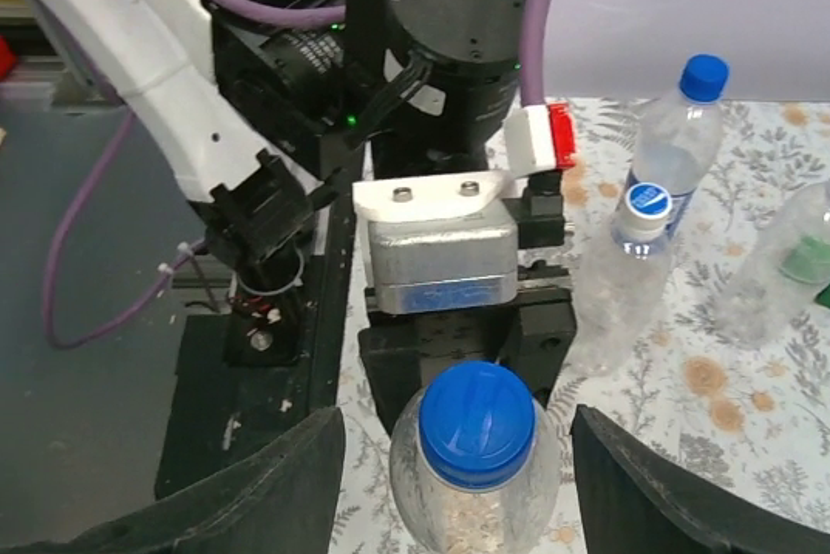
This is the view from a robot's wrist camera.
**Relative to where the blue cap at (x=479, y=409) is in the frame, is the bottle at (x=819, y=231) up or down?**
up

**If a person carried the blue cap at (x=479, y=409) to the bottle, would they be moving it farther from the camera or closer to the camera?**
farther

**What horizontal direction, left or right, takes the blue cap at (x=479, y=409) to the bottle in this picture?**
right

